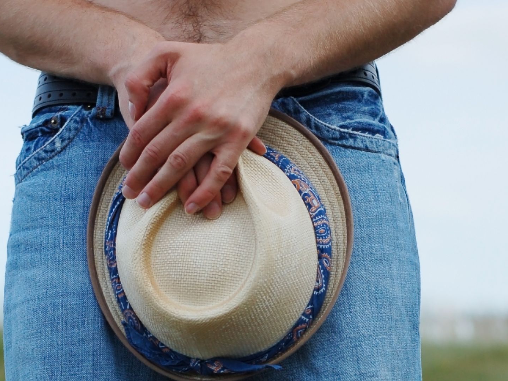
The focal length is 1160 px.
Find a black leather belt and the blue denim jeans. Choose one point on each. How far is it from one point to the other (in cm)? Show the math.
Black leather belt: at (89, 92), depth: about 117.6 cm
Blue denim jeans: at (61, 266), depth: about 112.6 cm
Gap across the image: about 17.4 cm
Depth gap = 117.6 - 112.6 = 5.0 cm
Total distance = sqrt(gap across the image^2 + depth gap^2) = sqrt(17.4^2 + 5.0^2) = 18.1 cm
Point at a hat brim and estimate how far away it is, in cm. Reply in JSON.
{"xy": [286, 146], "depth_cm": 111.7}
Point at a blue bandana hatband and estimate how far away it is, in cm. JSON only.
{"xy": [241, 363], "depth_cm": 103.9}
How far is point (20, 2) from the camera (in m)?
1.166
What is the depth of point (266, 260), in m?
1.001
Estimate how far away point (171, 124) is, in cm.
102.6
